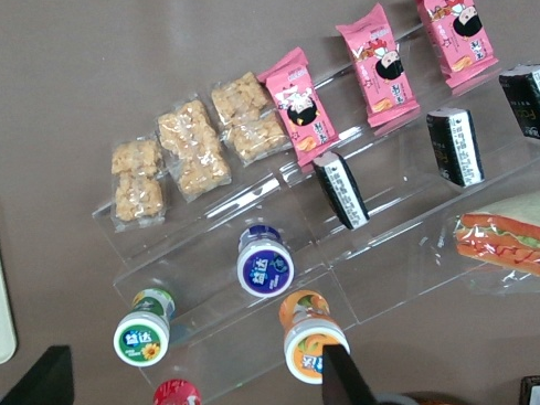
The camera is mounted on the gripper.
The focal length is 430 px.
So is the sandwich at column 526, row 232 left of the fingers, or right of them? right
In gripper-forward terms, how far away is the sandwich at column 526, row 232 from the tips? 20.3 centimeters
